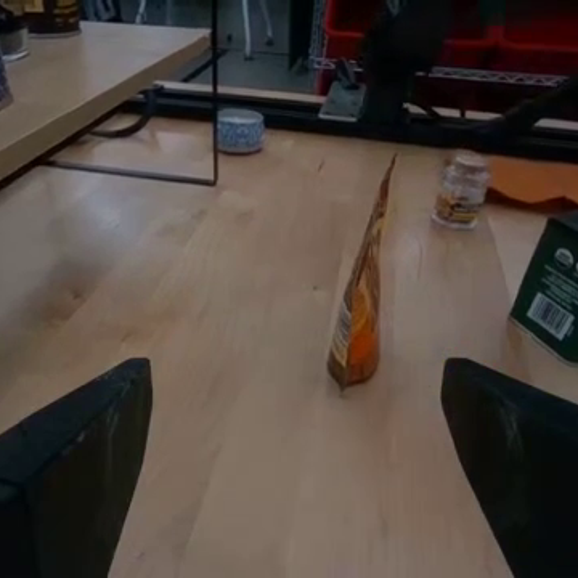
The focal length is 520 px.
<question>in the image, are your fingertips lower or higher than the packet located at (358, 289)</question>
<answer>Lower.</answer>
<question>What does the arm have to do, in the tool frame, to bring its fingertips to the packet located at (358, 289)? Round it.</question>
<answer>Right 0.05 meters, down 0.04 meters, forward 0.17 meters.</answer>
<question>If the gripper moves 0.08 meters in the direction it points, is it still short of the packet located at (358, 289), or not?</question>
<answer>Yes.</answer>
